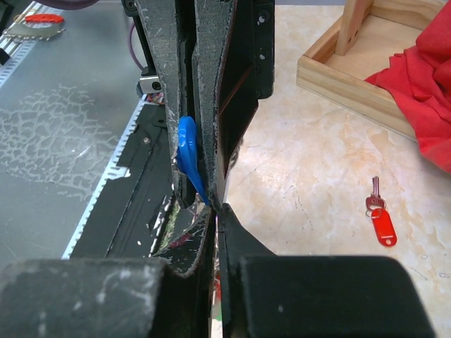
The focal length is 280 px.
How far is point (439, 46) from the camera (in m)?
0.352
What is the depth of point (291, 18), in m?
0.564
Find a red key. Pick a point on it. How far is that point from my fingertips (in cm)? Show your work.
Where the fingertips would meet: pixel (218, 208), depth ~ 14.9 cm
Red key: pixel (384, 229), depth ~ 34.5 cm
Ahead = object depth - fingertip depth = 34.5 - 14.9 = 19.6 cm
Right of the fingertips ~ 20.4 cm
Down from the fingertips ~ 5.3 cm
Distance = sqrt(ahead**2 + right**2 + down**2) = sqrt(19.6**2 + 20.4**2 + 5.3**2) = 28.8 cm
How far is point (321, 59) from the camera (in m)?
0.465
